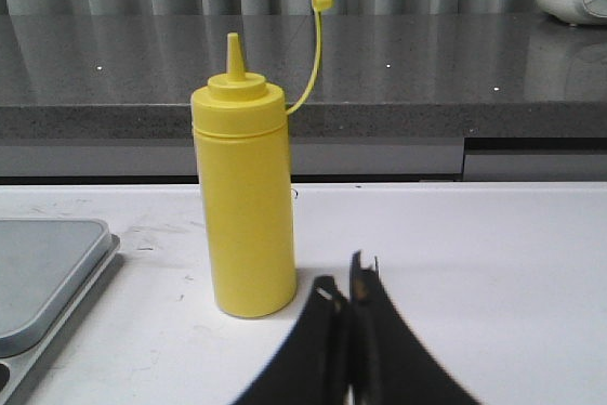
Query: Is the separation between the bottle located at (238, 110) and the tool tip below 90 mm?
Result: No.
